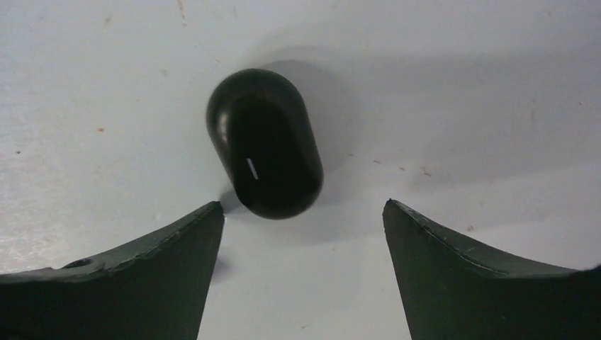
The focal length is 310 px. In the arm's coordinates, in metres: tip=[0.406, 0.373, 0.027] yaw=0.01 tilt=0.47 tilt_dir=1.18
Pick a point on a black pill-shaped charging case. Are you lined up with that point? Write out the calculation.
Black pill-shaped charging case: pixel (257, 118)
Going straight down, the gripper lands at: (302, 206)
Gap right in the image ≈ -0.020 m
Gap up in the image ≈ 0.049 m
Image right, in the arm's axes = (cos(yaw), sin(yaw)) = (cos(0.01), sin(0.01)) = (1.000, 0.010)
Image up, in the arm's axes = (-sin(yaw), cos(yaw)) = (-0.010, 1.000)
Move = gap right * image right + gap up * image up = -0.020 * (1.000, 0.010) + 0.049 * (-0.010, 1.000) = (-0.020, 0.049) m
Goal = tip + move = (0.406, 0.373) + (-0.020, 0.049) = (0.386, 0.422) m
Length of the move = sqrt((-0.020)^2 + 0.049^2) = 0.053 m
Lined up (within 0.02 m)? 0.053 >= 0.02, so no
